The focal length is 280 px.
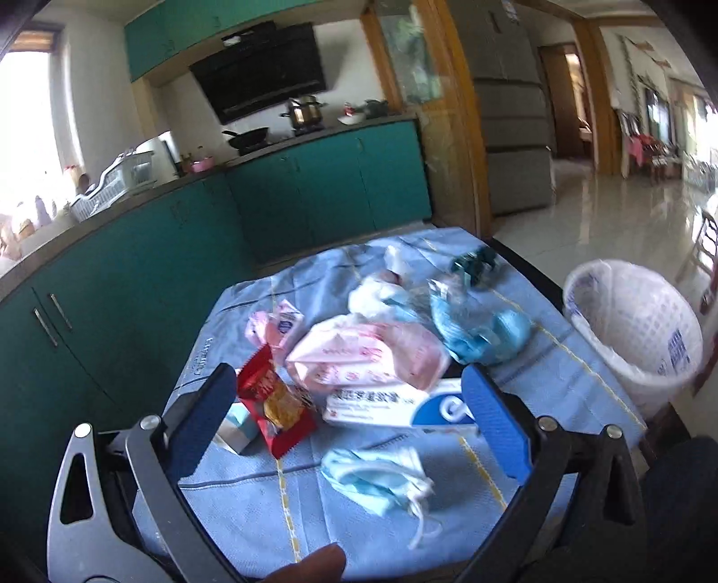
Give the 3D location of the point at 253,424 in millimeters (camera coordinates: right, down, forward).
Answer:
(-88, 128, 225)

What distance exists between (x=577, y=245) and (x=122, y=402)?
2113 millimetres

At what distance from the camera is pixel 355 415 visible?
0.703ft

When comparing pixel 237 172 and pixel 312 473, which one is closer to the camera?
pixel 312 473

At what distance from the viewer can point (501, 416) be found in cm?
7.3

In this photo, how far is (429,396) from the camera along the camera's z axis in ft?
0.651

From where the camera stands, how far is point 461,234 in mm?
505

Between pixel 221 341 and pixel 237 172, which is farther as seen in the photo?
pixel 237 172

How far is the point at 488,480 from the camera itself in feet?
0.488

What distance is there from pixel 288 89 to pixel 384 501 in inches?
89.06

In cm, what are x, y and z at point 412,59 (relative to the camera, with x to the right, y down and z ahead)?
(38.0, -135.2, 118.2)

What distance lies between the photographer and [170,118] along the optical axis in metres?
1.636

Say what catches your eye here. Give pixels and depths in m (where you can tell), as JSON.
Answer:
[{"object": "pink tissue pack", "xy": [364, 354], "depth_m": 0.211}, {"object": "tiled floor", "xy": [619, 224]}, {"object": "red snack wrapper", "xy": [276, 404], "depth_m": 0.210}, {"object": "white mesh bin", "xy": [637, 332]}, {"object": "blue cloth", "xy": [251, 507], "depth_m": 0.169}, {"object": "crumpled blue face mask", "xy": [377, 480], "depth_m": 0.146}]

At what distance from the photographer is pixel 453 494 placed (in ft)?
0.490

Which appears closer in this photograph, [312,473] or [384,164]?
[312,473]

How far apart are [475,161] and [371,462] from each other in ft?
4.291

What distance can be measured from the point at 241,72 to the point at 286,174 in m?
0.905

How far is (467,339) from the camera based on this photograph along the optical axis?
20.5cm
